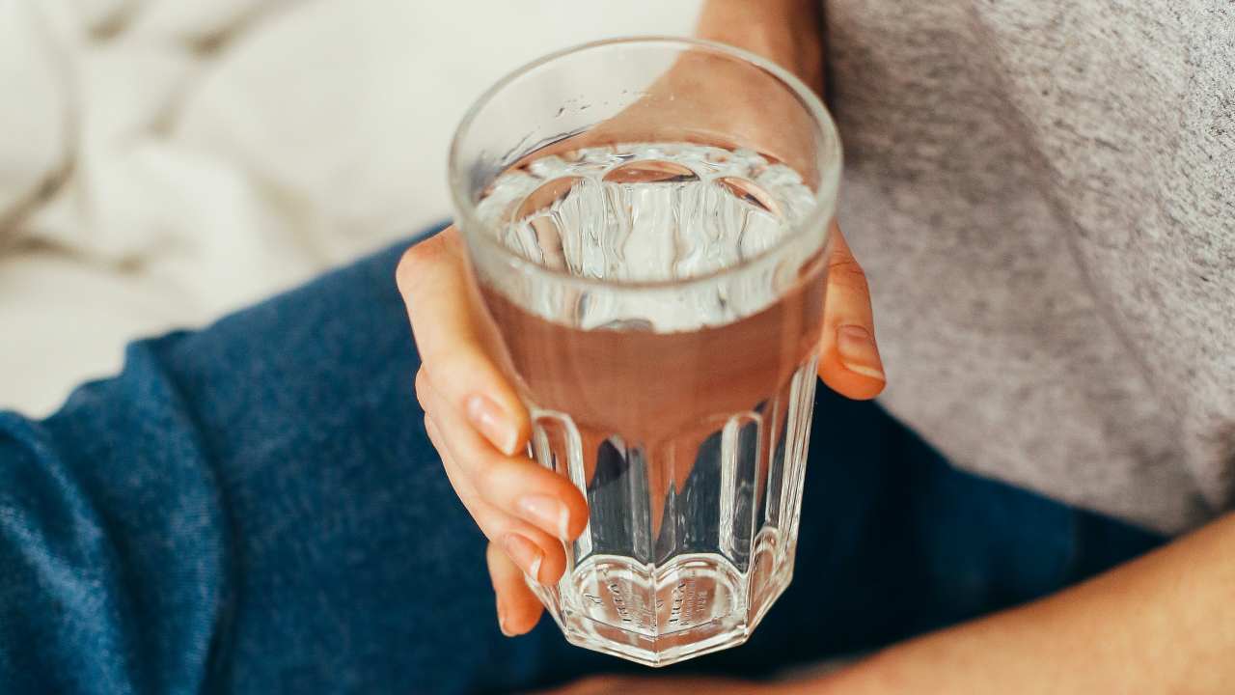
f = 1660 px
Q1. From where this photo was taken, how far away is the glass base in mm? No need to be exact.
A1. 426 mm

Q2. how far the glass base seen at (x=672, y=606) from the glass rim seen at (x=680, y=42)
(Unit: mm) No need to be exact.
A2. 144 mm

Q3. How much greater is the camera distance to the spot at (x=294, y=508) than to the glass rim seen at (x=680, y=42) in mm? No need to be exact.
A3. 119 mm

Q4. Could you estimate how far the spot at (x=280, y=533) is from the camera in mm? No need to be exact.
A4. 495 mm

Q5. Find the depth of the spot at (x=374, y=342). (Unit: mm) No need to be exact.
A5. 524 mm

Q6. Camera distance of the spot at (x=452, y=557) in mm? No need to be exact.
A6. 516 mm

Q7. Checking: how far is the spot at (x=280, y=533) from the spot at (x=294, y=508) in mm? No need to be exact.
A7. 9 mm

